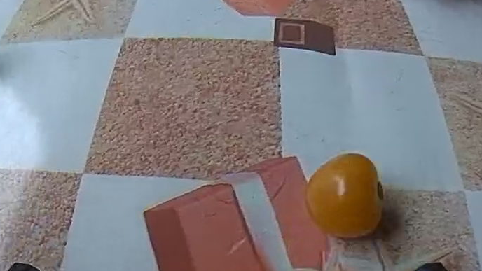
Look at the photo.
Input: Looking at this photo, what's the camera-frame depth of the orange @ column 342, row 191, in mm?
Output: Maybe 110 millimetres.
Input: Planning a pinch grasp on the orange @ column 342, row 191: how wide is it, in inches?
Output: 0.8 inches, roughly.
